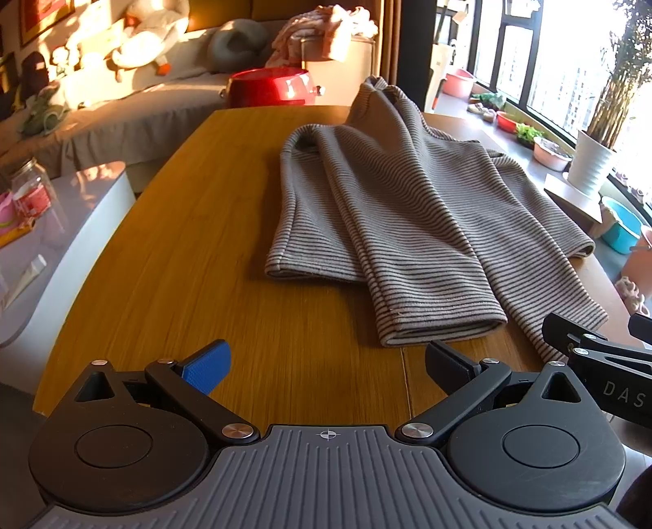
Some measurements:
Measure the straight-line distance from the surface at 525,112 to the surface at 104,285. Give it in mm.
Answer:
3399 mm
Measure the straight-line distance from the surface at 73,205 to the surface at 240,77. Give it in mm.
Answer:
569 mm
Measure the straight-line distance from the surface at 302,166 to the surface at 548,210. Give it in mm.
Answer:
290 mm
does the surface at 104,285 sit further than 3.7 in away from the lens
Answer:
yes
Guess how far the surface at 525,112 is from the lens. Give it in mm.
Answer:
2277 mm
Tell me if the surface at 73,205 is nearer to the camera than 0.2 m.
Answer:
no
